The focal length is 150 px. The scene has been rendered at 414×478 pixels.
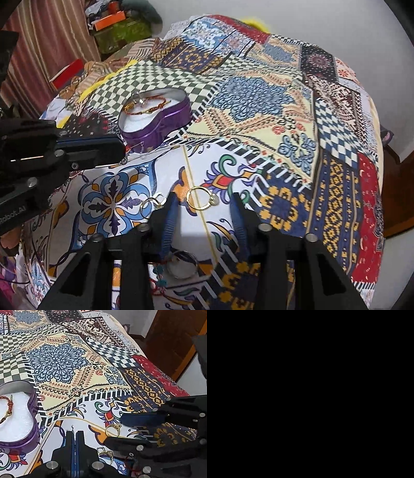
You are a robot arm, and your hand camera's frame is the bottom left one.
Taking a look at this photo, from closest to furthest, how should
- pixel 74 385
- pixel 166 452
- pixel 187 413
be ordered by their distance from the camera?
pixel 166 452, pixel 187 413, pixel 74 385

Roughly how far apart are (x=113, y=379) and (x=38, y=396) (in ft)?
0.43

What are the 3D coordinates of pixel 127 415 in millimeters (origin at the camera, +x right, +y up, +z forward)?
(32, -27, 193)

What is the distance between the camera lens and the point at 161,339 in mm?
1835

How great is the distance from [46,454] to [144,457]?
0.343ft

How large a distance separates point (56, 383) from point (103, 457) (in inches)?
5.93

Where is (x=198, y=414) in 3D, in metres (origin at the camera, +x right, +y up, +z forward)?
(0.109, -0.021, 0.142)

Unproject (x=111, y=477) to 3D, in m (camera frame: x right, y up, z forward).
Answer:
(0.006, -0.044, 0.070)

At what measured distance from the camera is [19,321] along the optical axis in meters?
0.45

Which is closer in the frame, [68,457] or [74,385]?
[68,457]

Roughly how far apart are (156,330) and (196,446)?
2113 mm

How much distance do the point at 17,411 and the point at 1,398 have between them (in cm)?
4.1

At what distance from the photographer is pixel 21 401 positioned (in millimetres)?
178

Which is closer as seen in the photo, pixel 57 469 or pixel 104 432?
pixel 57 469

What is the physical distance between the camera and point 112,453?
0.16 metres

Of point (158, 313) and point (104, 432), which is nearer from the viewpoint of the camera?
point (104, 432)

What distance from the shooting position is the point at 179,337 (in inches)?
62.13

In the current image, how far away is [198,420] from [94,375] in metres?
0.17

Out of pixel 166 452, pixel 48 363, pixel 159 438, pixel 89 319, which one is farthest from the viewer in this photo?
pixel 89 319

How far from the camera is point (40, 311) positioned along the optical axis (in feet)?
1.80

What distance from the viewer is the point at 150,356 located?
2060 millimetres

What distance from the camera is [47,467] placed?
0.07m

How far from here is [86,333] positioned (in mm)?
439
